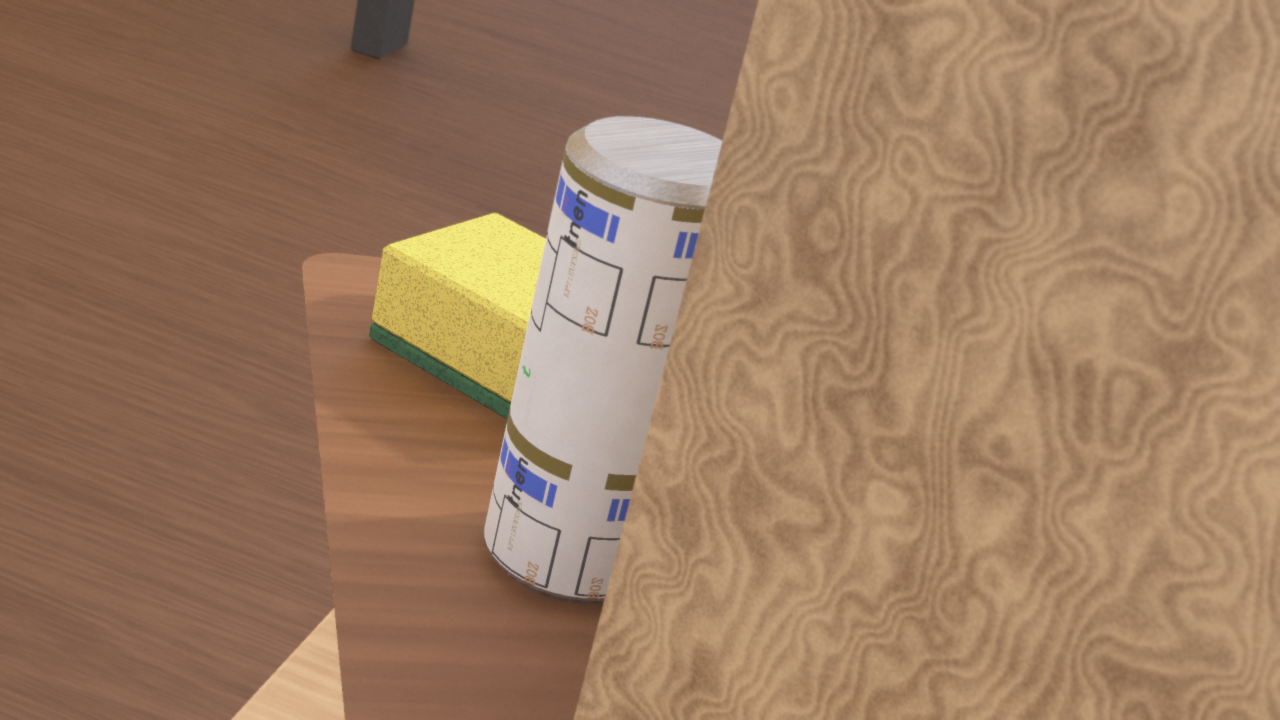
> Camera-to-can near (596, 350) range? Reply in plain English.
Looking through the camera, the can near (596, 350) is about 46.1 centimeters away.
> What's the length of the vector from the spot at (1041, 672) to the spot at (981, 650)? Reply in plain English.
The actual distance between the spot at (1041, 672) and the spot at (981, 650) is close to 1.2 centimeters.
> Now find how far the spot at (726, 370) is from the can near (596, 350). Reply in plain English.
The actual distance between the can near (596, 350) and the spot at (726, 370) is close to 13.7 centimeters.
